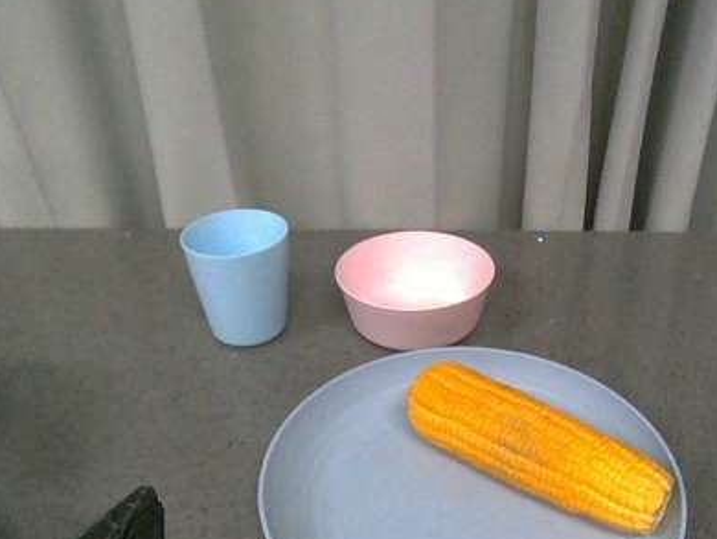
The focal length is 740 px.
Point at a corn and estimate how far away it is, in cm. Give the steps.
Location: (502, 431)
Edge pixels: (413, 386), (663, 511)
Size in pixels = sqrt((663 - 413)**2 + (511 - 386)**2) = 280 px
Actual size ~ 15.2 cm
Depth = focal length * actual size / size in pixels = 740 * 15.2 / 280 = 40.2 cm
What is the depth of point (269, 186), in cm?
72.8
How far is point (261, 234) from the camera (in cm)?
56.0
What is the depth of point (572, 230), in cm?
72.3
